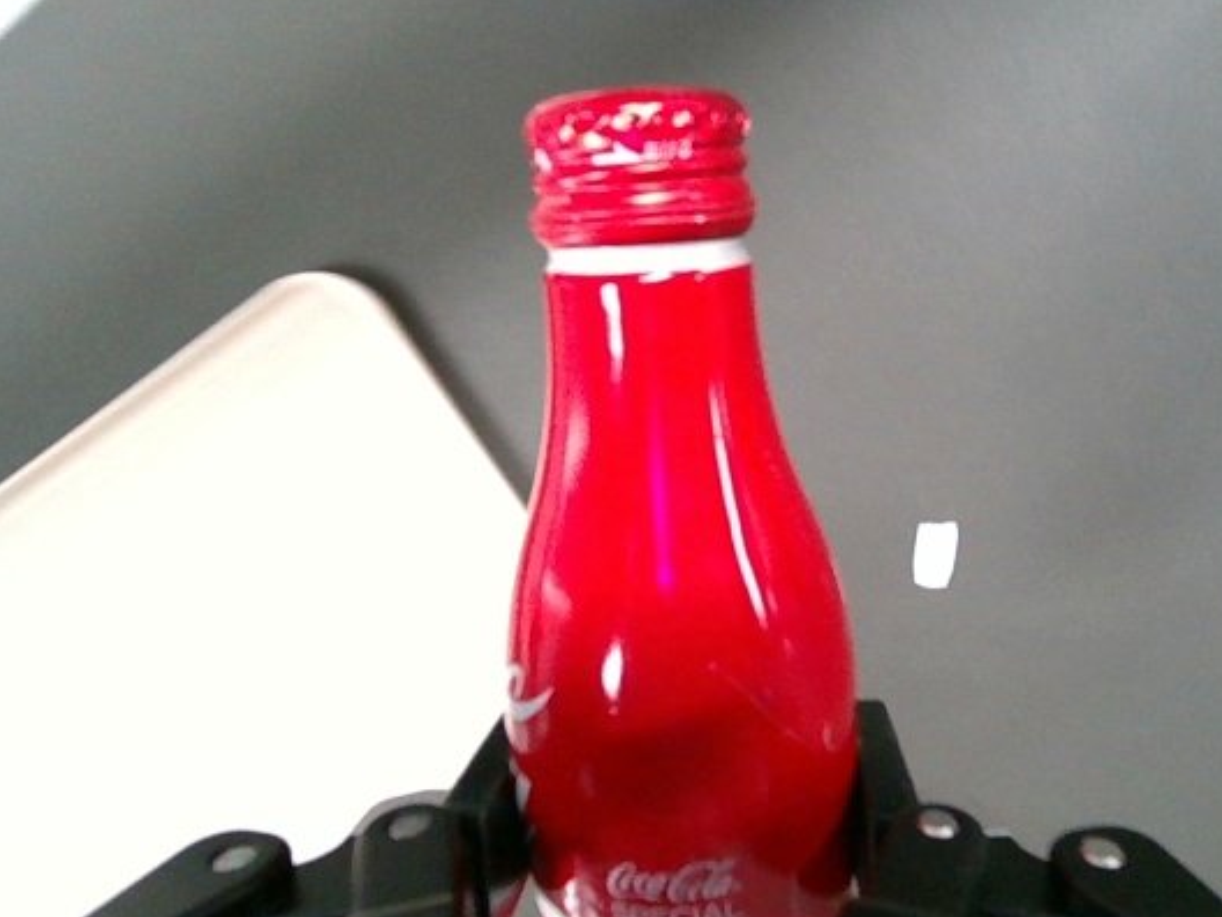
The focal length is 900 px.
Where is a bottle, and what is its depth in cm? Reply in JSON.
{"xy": [681, 661], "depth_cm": 11.5}
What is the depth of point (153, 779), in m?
0.445
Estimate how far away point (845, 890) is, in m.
0.134
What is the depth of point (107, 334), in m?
0.412
